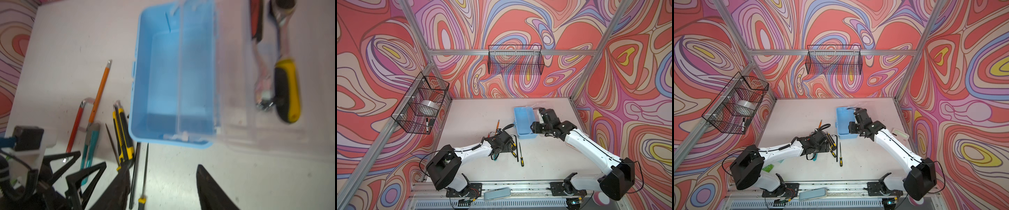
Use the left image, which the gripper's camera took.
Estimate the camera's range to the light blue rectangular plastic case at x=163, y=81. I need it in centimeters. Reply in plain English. The light blue rectangular plastic case at x=163, y=81 lies at roughly 29.7 cm from the camera.
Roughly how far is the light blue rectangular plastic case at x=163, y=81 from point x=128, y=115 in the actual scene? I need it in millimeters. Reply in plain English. The light blue rectangular plastic case at x=163, y=81 and point x=128, y=115 sit about 122 mm from each other.
